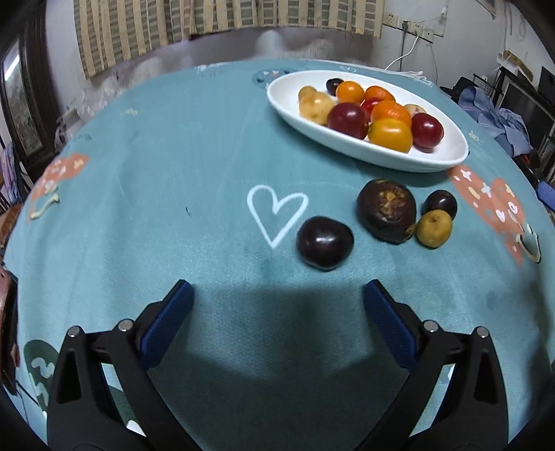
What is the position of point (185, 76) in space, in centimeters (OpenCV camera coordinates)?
(-21.5, -33.6, 38.0)

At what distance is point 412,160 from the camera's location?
0.13m

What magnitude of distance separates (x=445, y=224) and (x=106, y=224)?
0.826 feet

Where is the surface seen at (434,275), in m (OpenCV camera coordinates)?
(0.104, 0.037, 0.110)

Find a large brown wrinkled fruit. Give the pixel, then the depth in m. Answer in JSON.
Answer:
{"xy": [387, 211], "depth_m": 0.118}

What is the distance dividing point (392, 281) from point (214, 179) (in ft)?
0.48

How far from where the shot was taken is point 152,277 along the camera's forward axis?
0.367ft

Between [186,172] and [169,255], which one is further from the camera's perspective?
[186,172]

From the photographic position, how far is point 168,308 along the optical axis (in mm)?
80

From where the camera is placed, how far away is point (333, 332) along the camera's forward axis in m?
0.10

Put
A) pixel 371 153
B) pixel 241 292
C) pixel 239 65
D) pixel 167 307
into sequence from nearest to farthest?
pixel 167 307, pixel 241 292, pixel 371 153, pixel 239 65

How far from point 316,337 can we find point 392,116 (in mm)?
201

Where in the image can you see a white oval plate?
(447, 158)

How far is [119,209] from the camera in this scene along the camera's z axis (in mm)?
142

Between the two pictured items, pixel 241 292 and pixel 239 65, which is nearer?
pixel 241 292

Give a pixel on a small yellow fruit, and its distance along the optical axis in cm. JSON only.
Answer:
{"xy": [434, 229], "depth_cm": 11.4}

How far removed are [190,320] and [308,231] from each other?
0.265 ft

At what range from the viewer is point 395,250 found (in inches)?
4.85

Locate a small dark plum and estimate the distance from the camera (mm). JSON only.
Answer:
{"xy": [440, 204], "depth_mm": 126}

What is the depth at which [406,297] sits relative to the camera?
0.10 metres

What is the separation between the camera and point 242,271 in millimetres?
118
